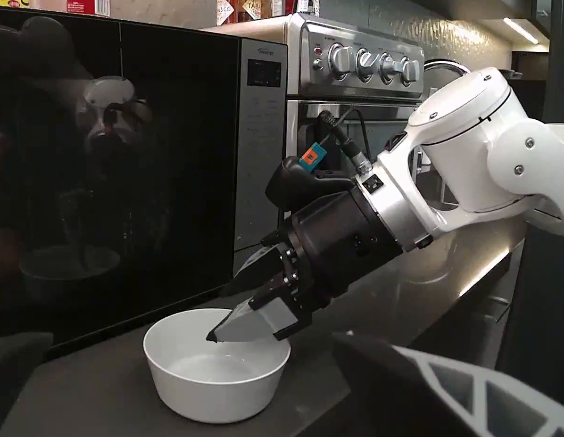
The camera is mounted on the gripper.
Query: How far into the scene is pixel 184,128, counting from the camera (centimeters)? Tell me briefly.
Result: It's about 45.7 centimeters away.
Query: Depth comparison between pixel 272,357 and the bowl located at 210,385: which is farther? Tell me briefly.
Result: Pixel 272,357.
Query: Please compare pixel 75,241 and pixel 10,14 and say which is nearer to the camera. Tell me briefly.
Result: Pixel 10,14 is nearer.
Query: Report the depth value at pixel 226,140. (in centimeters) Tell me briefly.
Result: Approximately 50.7 centimeters.
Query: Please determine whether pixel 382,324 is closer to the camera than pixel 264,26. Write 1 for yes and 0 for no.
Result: 1
